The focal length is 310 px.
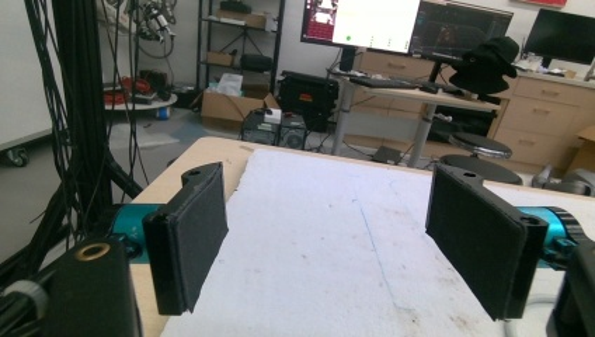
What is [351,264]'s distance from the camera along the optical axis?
237mm

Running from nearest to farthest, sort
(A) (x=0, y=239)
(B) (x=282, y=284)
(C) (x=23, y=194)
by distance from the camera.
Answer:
(B) (x=282, y=284)
(A) (x=0, y=239)
(C) (x=23, y=194)

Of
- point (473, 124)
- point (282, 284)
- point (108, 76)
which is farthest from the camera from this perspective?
point (473, 124)

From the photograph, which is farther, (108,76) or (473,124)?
(473,124)

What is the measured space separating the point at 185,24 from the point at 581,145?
12.674ft

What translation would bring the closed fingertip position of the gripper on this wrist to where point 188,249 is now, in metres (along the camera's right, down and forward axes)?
(-0.037, 0.013, -0.038)

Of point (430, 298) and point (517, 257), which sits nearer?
point (517, 257)

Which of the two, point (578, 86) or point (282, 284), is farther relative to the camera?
point (578, 86)

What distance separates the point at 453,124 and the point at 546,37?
1108mm

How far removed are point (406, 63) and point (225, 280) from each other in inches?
106.44

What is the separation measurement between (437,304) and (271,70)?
9.750 feet

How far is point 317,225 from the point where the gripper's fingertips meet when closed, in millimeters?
174

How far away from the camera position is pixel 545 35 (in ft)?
8.84

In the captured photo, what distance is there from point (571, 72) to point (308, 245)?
142.96 inches

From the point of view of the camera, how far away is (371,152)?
2.72 m

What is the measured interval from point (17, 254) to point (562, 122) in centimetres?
376.3

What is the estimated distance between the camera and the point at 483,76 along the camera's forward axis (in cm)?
156.2

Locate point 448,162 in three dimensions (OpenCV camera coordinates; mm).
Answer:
(656, -28, 1323)

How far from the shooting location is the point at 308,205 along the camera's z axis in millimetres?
313

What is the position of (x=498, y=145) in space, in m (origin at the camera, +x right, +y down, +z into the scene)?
(1.149, -0.133, 1.729)

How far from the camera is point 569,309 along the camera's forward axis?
68 mm

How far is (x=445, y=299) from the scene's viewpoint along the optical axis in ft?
0.71

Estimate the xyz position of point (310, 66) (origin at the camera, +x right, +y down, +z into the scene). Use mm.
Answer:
(138, -1069, 3195)

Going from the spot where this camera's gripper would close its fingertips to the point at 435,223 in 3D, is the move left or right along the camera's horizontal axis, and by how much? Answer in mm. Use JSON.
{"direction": "right", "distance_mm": 42}

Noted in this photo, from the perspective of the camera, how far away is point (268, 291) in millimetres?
201

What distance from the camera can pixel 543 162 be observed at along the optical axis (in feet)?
9.26

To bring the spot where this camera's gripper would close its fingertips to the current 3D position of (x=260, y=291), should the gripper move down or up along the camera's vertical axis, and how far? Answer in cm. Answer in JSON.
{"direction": "down", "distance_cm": 7.3}
